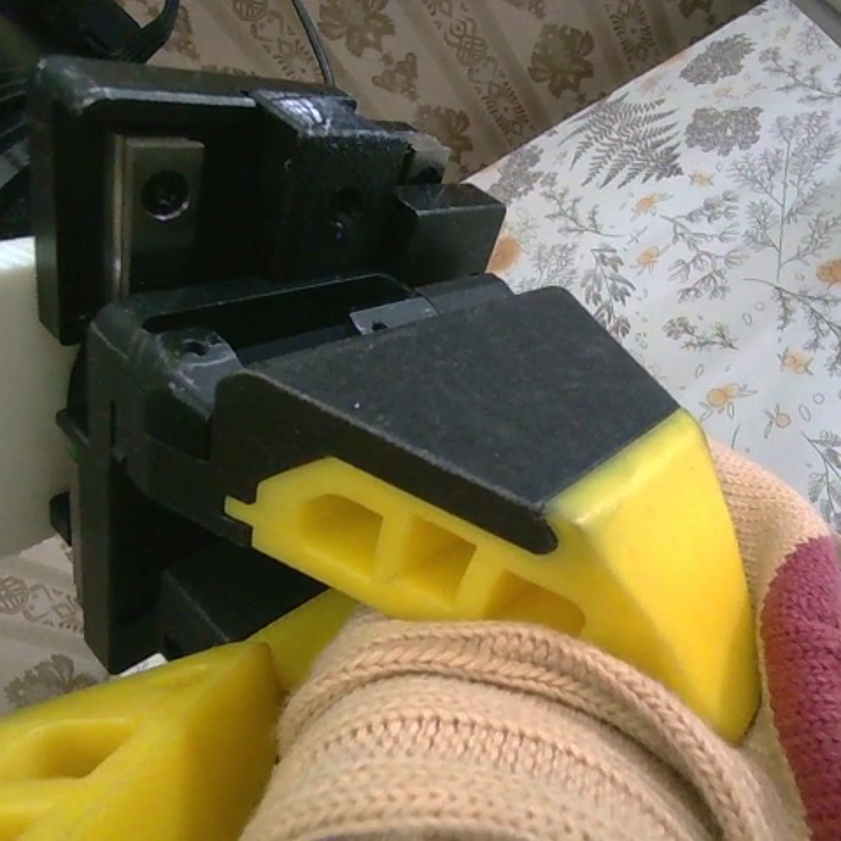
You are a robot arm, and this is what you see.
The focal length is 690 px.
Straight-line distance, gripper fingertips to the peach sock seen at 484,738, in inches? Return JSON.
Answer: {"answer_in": 1.3}
